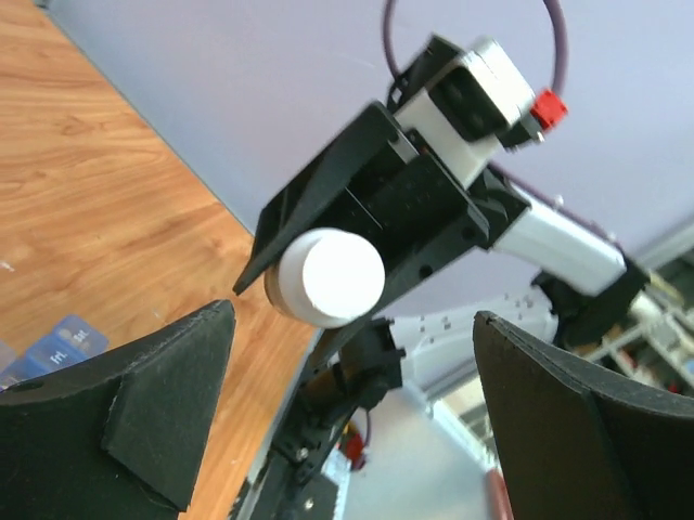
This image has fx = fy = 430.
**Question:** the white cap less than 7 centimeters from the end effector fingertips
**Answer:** yes

